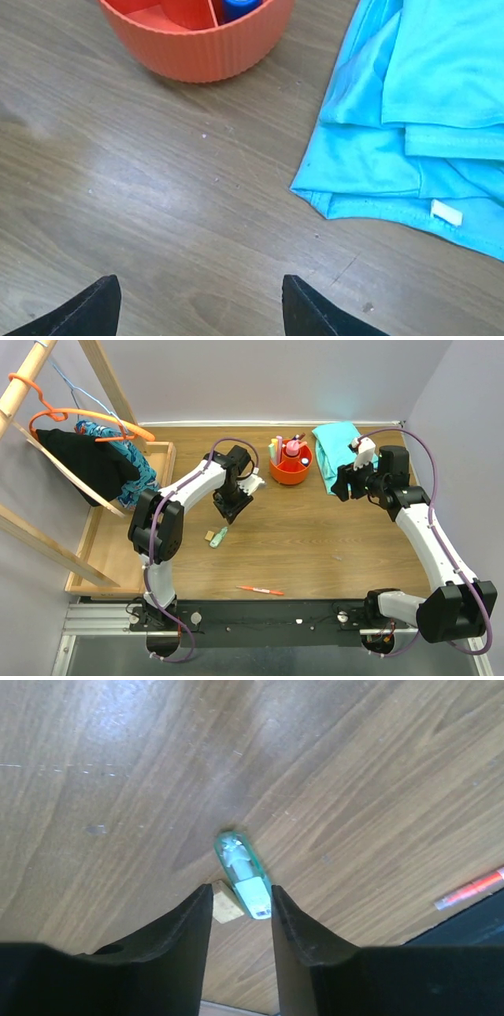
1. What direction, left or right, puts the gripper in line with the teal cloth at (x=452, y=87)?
I'd say right.
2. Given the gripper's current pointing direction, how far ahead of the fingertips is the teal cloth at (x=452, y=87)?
Estimated 20.9 cm.
